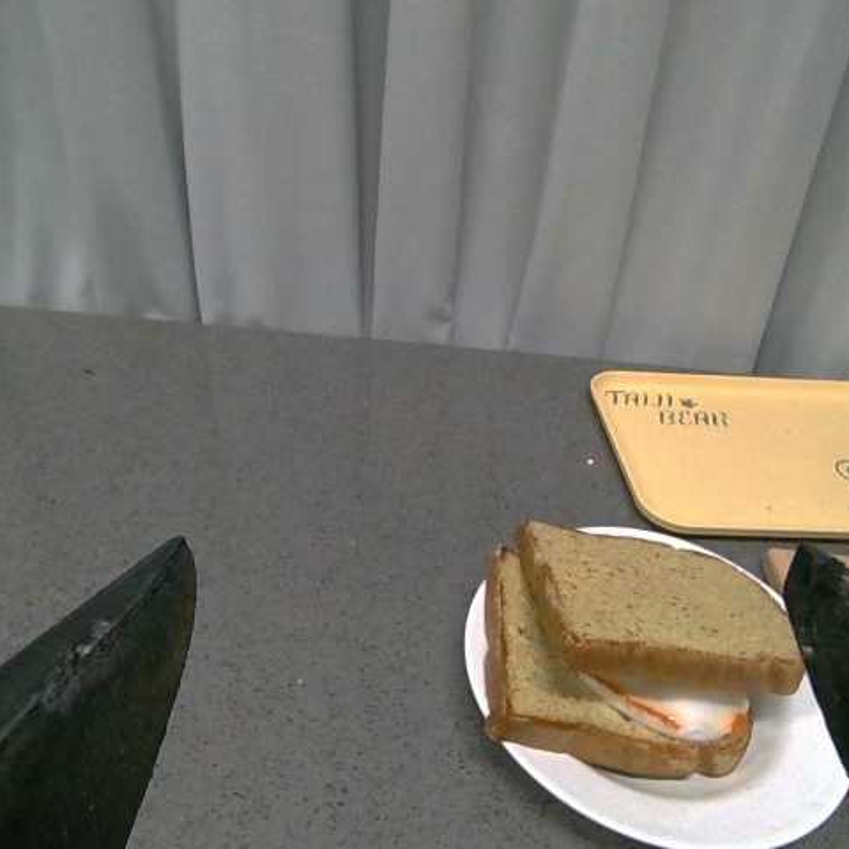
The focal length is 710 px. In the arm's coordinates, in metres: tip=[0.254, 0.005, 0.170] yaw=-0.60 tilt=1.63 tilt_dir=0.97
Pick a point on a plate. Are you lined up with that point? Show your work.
Plate: at (674, 821)
Where the gripper would land if lowered straight down: below the image
Gap right in the image ≈ 0.109 m
Gap up in the image ≈ 0.117 m
Image right, in the arm's axes = (cos(yaw), sin(yaw)) = (cos(-0.60), sin(-0.60)) = (0.825, -0.565)
Image up, in the arm's axes = (-sin(yaw), cos(yaw)) = (0.565, 0.825)
Move = gap right × image right + gap up × image up = 0.109 × (0.825, -0.565) + 0.117 × (0.565, 0.825) = (0.156, 0.035) m
New position = tip + move = (0.254, 0.005) + (0.156, 0.035) = (0.410, 0.040) m
Distance to move = √(0.156² + 0.035²) = 0.160 m
Lined up (within 0.02 m)? 0.160 ≥ 0.02, so no
